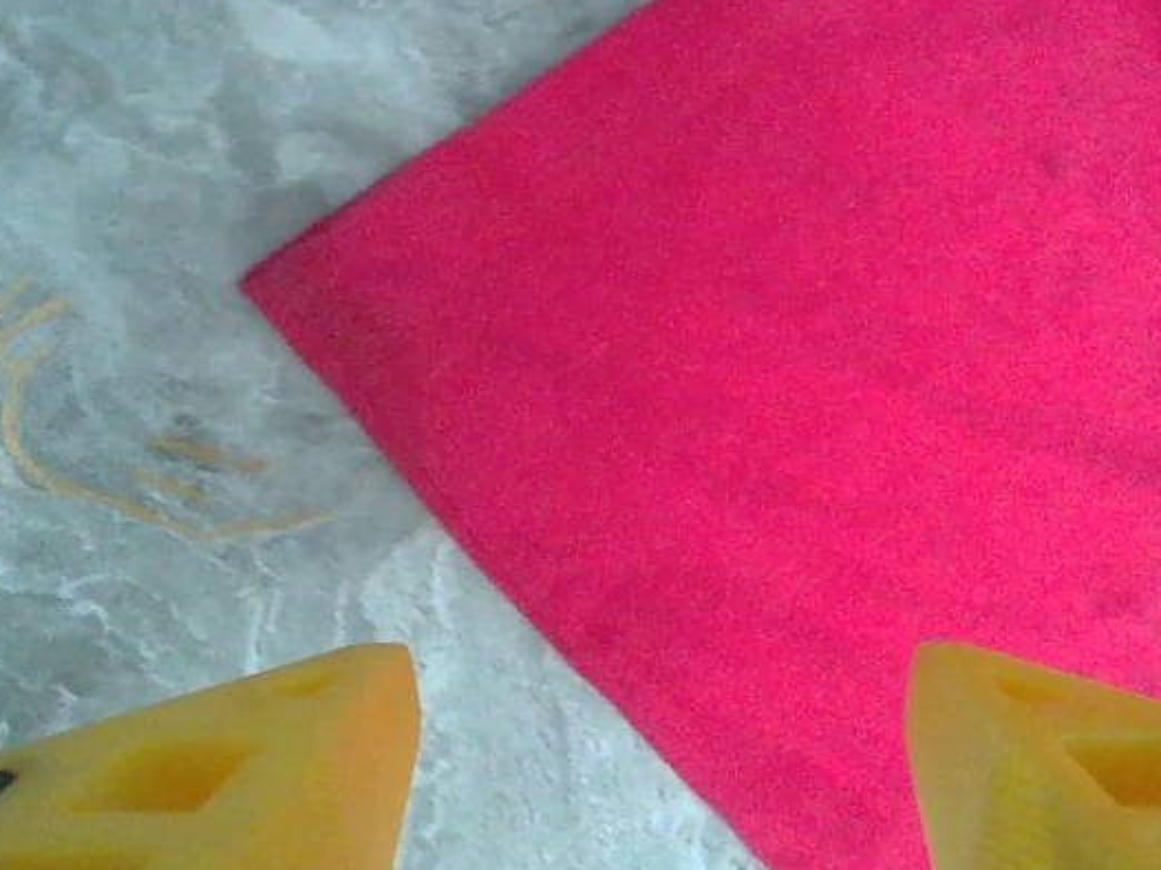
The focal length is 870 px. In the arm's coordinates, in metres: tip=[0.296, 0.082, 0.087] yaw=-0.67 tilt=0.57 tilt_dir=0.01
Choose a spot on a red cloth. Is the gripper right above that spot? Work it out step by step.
Red cloth: pixel (881, 308)
Spot straight below the gripper: (480, 522)
Offset right in the picture ≈ 0.088 m
Offset up in the picture ≈ 0.038 m
Picture right, in the arm's axes = (cos(yaw), sin(yaw)) = (cos(-0.67), sin(-0.67)) = (0.784, -0.621)
Picture up, in the arm's axes = (-sin(yaw), cos(yaw)) = (0.621, 0.784)
Move = offset right × picture right + offset up × picture up = 0.088 × (0.784, -0.621) + 0.038 × (0.621, 0.784) = (0.093, -0.025) m
Goal = tip + move = (0.296, 0.082) + (0.093, -0.025) = (0.389, 0.057) m
Distance to move = √(0.093² + (-0.025)²) = 0.096 m
Lined up (within 0.02 m)? 0.096 ≥ 0.02, so no
